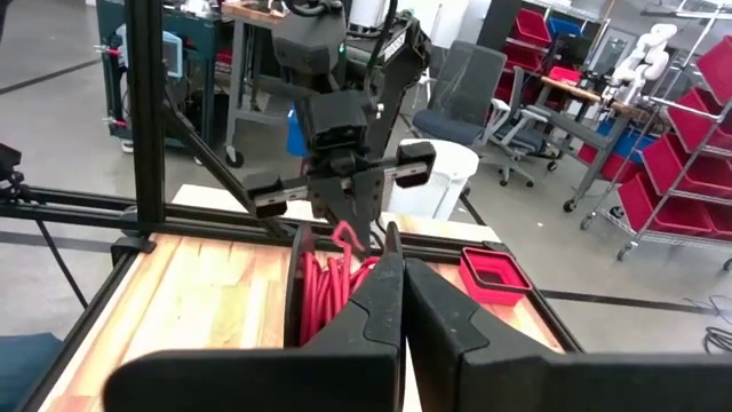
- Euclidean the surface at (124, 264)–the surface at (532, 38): 4.87 metres
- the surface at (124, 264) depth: 0.57 metres
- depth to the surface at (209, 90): 2.28 metres
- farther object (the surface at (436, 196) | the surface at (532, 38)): The surface at (532, 38)
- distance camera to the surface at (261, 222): 0.68 metres
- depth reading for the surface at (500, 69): 2.84 metres
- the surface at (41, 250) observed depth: 1.52 metres
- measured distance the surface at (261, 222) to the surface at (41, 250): 1.44 metres
